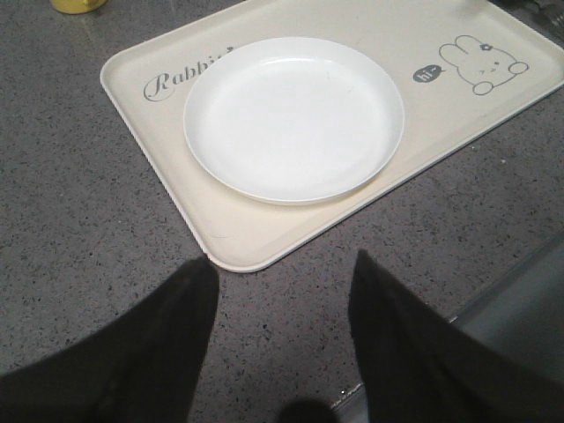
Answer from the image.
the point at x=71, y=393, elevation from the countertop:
0.216 meters
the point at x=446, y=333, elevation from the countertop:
0.198 meters
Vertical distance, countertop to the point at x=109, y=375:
0.213 meters
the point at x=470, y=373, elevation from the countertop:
0.208 meters
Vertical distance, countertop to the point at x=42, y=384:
0.215 meters
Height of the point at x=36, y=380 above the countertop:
0.214 meters
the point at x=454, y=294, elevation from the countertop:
0.000 meters
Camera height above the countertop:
0.283 meters
